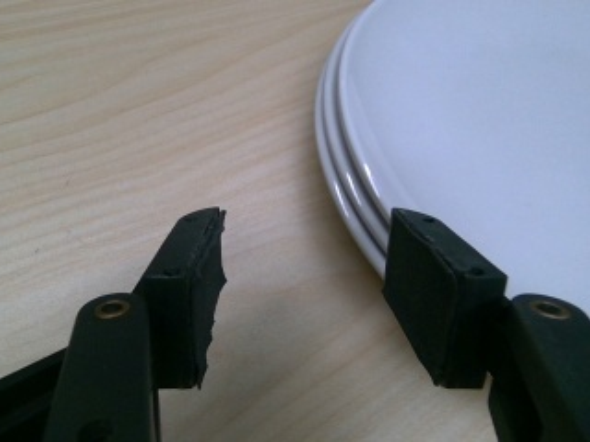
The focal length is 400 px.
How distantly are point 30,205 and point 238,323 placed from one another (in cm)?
8.5

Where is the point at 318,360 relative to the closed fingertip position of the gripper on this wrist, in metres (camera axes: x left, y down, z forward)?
(-0.004, 0.037, 0.015)

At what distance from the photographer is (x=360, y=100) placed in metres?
0.16

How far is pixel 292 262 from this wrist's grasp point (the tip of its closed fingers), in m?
0.03

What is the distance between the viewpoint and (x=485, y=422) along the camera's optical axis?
0.424 feet

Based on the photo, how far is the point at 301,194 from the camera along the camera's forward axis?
15.9cm

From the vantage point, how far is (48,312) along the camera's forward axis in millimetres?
121

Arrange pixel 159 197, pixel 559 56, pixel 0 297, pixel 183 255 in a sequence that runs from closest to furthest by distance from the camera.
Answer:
pixel 183 255, pixel 0 297, pixel 159 197, pixel 559 56

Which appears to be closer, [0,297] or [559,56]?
[0,297]

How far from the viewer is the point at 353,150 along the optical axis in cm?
13.2

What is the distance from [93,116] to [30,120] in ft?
0.08

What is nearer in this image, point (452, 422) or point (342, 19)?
point (452, 422)

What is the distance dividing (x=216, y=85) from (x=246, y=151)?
0.04 metres

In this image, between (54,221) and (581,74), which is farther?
(581,74)

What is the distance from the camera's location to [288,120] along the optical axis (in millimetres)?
176

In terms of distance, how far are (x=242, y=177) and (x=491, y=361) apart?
0.359 ft

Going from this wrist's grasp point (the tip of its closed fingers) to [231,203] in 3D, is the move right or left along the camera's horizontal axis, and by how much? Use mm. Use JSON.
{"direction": "left", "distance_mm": 28}

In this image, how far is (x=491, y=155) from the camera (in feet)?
0.58

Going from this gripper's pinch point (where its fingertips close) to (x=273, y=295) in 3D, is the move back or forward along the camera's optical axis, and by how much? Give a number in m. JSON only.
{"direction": "forward", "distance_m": 0.023}

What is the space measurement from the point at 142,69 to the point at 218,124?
4.6 centimetres

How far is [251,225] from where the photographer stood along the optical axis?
0.485ft

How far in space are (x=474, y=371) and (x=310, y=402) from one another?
61mm

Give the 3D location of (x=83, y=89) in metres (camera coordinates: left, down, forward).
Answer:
(0.090, -0.056, 0.165)

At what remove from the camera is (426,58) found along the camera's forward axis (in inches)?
7.23

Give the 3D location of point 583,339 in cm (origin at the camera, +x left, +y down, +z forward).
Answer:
(-4.4, 1.8, 6.3)

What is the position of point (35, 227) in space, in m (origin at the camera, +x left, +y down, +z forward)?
(0.090, 0.002, 0.133)

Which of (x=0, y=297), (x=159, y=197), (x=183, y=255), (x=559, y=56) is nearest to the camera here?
(x=183, y=255)
